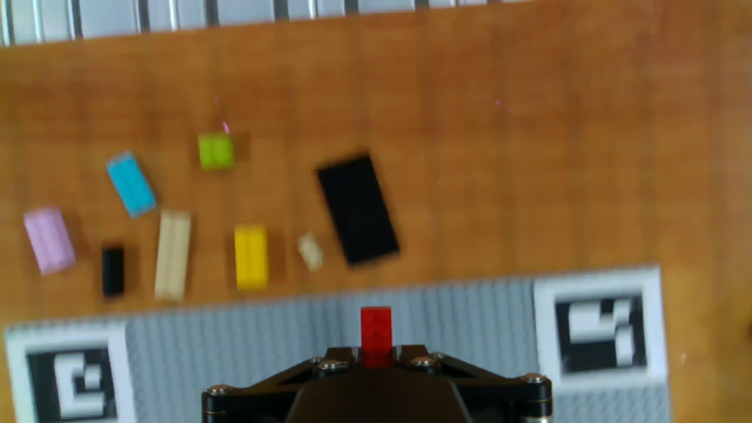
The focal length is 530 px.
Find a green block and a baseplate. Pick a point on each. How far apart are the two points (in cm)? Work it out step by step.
Green block: at (215, 142), depth ≈ 29.6 cm
Baseplate: at (202, 347), depth ≈ 31.1 cm
Difference across the image ≈ 11.8 cm
Depth difference = 31.1 − 29.6 = 1.5 cm
Total distance = √(difference across the image² + depth difference²) = √(11.8² + 1.5²) = 11.9 cm
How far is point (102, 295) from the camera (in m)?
0.305
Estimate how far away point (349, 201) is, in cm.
30.3
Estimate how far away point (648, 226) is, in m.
0.304
